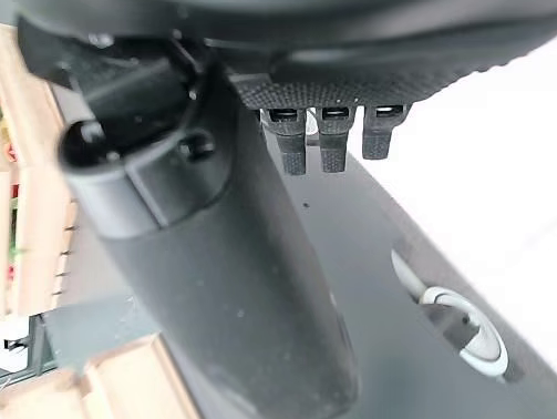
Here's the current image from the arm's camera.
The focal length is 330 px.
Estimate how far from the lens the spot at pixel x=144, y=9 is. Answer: approximately 0.046 m
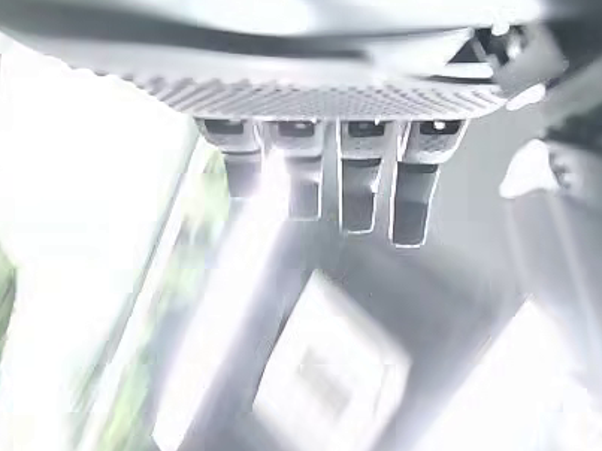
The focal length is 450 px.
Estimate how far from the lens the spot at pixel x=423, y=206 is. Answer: approximately 0.157 m
